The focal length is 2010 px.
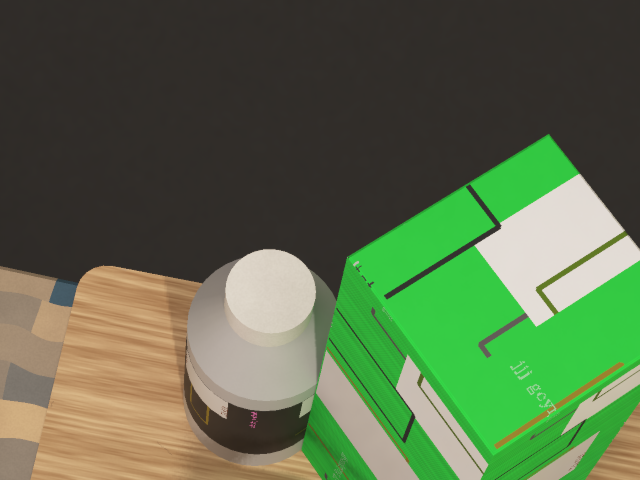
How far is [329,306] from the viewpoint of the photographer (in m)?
0.696

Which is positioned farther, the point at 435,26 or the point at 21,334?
the point at 435,26

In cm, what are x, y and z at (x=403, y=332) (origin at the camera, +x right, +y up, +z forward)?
(2.4, -2.7, 58.0)

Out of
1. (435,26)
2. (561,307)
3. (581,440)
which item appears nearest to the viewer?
(561,307)

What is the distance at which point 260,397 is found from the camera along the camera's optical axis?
687 millimetres

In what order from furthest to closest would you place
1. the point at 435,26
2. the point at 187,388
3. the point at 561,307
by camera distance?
the point at 435,26 → the point at 187,388 → the point at 561,307

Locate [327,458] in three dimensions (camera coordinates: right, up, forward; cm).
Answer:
(0.3, -8.0, 73.3)

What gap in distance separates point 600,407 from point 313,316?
114 mm

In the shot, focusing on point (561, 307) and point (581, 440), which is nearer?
point (561, 307)

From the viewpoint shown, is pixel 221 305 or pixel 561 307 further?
pixel 221 305

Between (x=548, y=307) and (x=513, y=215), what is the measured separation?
0.030m

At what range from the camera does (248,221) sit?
1.528 m

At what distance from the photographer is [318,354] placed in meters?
0.688

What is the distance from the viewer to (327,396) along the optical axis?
68.8 centimetres

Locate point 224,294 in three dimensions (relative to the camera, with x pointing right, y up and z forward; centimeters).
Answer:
(-3.2, -1.8, 68.3)

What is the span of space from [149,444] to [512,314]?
8.61 inches

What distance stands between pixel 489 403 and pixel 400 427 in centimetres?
6.5

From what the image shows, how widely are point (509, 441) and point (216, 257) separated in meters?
0.956

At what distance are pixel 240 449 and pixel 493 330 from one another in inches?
7.29

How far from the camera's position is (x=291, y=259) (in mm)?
673

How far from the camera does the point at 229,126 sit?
5.114ft

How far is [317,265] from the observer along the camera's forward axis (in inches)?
59.79

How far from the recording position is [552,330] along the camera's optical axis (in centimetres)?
58.3
